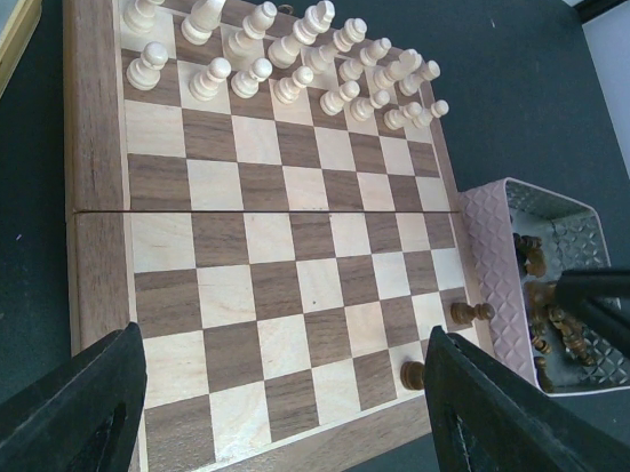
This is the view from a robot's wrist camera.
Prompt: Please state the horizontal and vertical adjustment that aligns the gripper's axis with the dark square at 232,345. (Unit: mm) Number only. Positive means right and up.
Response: (-28, -90)

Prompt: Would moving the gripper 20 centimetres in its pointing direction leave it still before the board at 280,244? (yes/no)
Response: No

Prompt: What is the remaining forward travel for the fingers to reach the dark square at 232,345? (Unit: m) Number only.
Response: 0.098

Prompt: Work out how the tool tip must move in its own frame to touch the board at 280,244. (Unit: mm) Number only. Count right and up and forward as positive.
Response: (-5, -61, 147)

